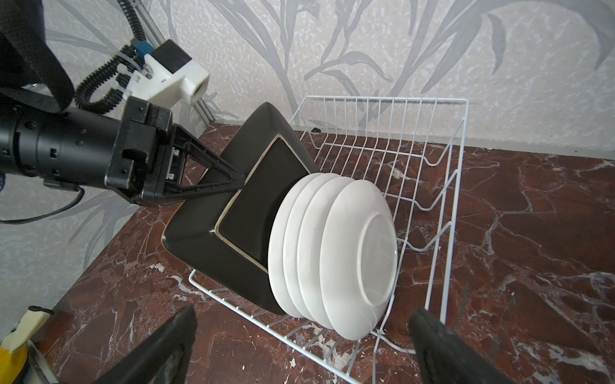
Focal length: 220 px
Does a 8 cm forward stroke of the gripper leave the fingertips short of the round white plates seen at (349, 253)? yes
Relative to the gripper, is the round white plates seen at (349, 253) on the right? yes
If the round white plates seen at (349, 253) stays put, which way does the black-backed square plate seen at (213, 239) go to reach it, right or left? right
Would the gripper fingertips undershoot the black-backed square plate seen at (213, 239) given a forward move of 8 cm? yes
